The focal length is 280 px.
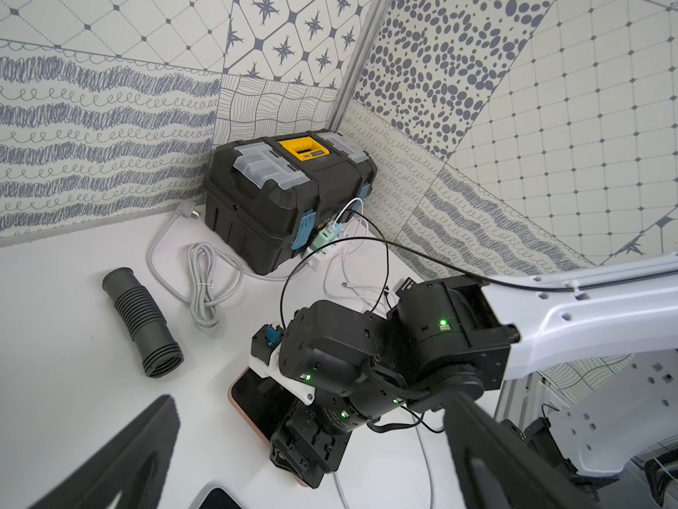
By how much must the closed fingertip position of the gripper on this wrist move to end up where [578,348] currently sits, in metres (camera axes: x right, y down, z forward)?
(0.179, 0.015, 0.128)

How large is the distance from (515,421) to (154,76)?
0.879m

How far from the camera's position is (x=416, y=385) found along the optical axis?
229mm

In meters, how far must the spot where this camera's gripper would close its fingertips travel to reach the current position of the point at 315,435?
0.237

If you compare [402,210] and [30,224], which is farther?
[402,210]

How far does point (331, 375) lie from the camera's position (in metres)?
0.233

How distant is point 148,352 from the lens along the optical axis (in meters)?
0.349

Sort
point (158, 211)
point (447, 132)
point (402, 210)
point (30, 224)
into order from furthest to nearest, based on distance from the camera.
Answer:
point (402, 210) > point (447, 132) > point (158, 211) > point (30, 224)

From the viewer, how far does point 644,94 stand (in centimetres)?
52.0

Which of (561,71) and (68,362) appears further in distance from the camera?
(561,71)

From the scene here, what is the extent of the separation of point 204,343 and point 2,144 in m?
0.377

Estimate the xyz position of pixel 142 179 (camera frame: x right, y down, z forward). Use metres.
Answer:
(-0.390, -0.139, 0.524)

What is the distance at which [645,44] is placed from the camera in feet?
1.652

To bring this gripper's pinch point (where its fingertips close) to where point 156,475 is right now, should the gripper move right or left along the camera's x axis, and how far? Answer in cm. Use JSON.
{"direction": "left", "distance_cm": 4.5}

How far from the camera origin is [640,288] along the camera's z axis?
0.230 m

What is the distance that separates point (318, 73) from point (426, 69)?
0.262 meters

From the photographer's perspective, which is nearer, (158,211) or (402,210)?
(158,211)

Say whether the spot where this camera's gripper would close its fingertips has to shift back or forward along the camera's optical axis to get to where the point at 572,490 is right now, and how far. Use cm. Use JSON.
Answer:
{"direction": "back", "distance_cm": 3.1}

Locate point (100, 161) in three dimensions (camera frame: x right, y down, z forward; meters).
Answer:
(-0.409, -0.149, 0.447)

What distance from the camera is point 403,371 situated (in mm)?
240

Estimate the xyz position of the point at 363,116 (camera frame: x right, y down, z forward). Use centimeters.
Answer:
(6.5, -37.3, 82.8)

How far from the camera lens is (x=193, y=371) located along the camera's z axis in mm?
391

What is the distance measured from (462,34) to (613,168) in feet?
1.261

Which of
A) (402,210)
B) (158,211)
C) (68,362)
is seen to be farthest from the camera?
(402,210)

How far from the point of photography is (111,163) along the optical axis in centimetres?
46.3

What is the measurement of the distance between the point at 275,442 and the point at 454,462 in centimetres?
24.7

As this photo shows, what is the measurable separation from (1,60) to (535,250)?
3.077 ft
